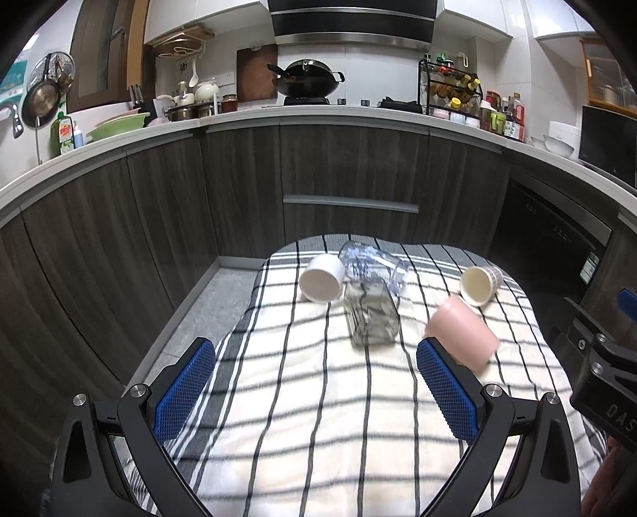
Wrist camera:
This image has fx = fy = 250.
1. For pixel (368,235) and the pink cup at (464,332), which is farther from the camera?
pixel (368,235)
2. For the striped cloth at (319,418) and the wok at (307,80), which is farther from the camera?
the wok
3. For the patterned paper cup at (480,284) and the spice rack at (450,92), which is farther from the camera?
the spice rack
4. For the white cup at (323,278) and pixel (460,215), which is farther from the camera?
pixel (460,215)
